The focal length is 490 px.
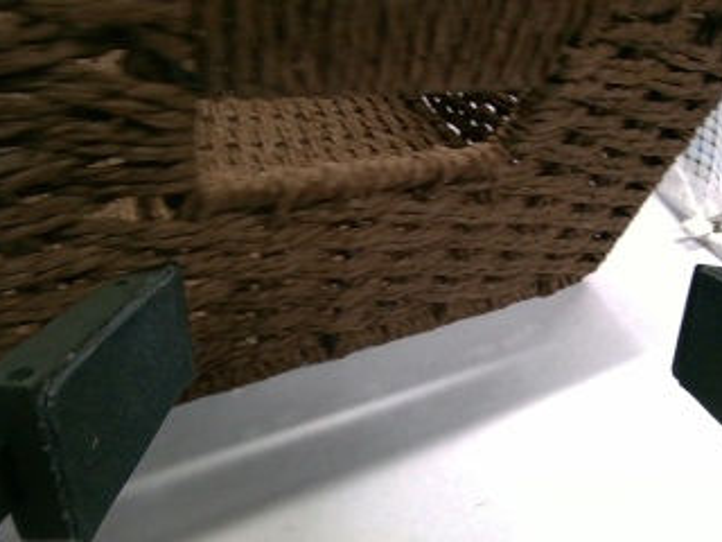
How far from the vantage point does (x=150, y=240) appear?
0.349 ft

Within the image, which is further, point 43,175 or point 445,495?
point 445,495

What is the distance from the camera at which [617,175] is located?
16.7 centimetres

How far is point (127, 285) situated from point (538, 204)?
12.8 cm

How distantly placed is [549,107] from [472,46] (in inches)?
1.49

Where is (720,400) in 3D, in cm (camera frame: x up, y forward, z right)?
(-2.2, 8.0, 6.1)

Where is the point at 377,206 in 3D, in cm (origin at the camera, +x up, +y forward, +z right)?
(1.7, 12.9, 0.5)

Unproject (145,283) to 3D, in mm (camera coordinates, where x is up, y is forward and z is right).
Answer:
(-2, 80, -35)

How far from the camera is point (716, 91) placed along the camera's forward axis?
15.3 cm

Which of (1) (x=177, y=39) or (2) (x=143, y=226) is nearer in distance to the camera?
(1) (x=177, y=39)

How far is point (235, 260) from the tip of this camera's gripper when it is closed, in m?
0.042

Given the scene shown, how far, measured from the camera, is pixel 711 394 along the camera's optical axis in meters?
0.082

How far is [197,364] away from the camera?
0.459ft

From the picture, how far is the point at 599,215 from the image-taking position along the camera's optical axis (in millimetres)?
182

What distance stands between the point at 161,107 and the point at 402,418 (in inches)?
4.58

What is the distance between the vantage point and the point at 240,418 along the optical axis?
15.1 cm

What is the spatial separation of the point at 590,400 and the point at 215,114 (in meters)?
0.226

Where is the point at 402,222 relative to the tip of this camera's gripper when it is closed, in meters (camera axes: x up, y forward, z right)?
(0.009, 0.031, 0.003)

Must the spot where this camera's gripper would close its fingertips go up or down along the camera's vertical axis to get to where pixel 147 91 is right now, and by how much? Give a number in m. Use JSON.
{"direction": "up", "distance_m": 0.025}

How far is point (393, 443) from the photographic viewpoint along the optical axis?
0.152 metres

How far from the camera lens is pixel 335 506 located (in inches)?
5.38

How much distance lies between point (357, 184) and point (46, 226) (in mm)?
66

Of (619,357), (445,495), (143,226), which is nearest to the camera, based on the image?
(143,226)

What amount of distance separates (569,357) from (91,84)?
0.177m

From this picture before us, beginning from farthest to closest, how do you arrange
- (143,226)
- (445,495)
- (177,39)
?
(445,495) → (143,226) → (177,39)

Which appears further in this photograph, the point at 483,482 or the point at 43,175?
the point at 483,482

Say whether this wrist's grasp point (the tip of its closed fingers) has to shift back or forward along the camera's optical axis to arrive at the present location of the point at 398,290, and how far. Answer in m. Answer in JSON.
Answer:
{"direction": "forward", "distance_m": 0.051}
